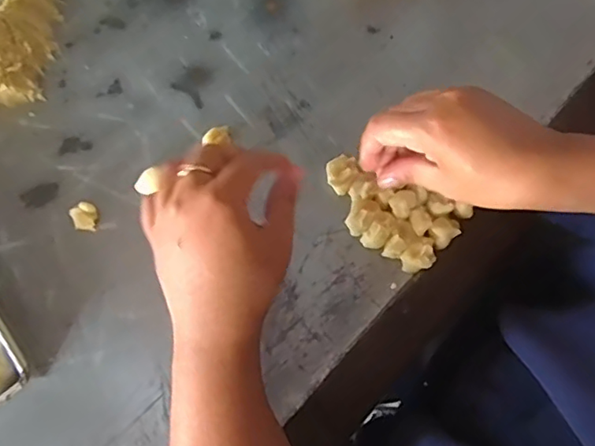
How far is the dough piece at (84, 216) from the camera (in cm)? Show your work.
Edges: (69, 216), (99, 216)
Actual size ≈ 2.3 cm
Size in pixels = 99 - 69 = 30 px
Focal length ≈ 550 px
Depth = focal length × actual size / size in pixels = 550 × 2.3 / 30 = 42.2 cm
